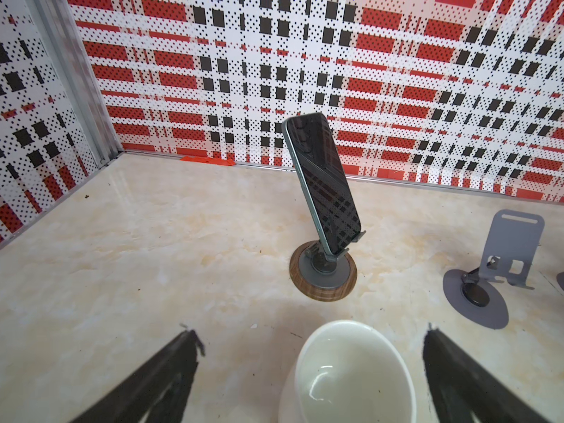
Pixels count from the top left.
What move in the plane at right angles to the fingers makes the tool tip face the phone near x=306, y=129 head-on? Answer: 0.002 m left, 0.044 m up
Am I, at my fingertips, closer than 0.1 m to the white cup? Answer: no
How far is the round wood-rimmed stand near x=325, y=287 from the end of the gripper fingers? Answer: 0.209 m
How far ahead of the fingertips, along the approach axis, is the grey oval stand near x=515, y=231? Answer: 0.174 m
